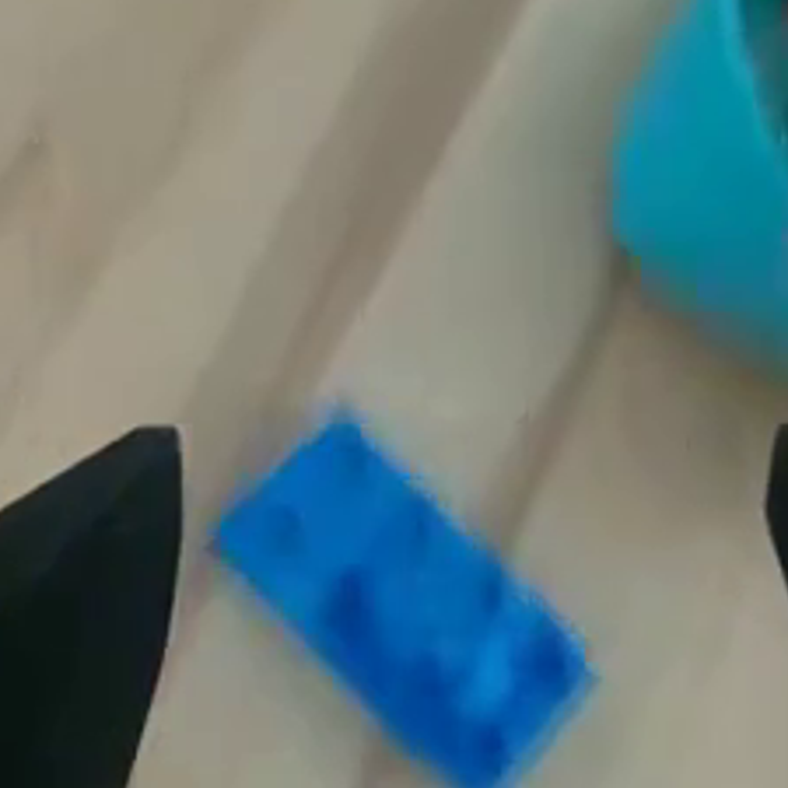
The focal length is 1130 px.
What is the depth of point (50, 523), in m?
0.081
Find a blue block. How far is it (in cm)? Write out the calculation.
Position in the image: (401, 611)
Opposite edges: (266, 470), (544, 747)
Span in pixels = sqrt((544 - 266)**2 + (747 - 470)**2) = 392 px
True span ~ 6.4 cm
Depth = focal length * true span / span in pixels = 1130 * 6.4 / 392 = 18.4 cm
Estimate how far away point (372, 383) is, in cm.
21.3
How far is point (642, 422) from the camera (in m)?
0.222
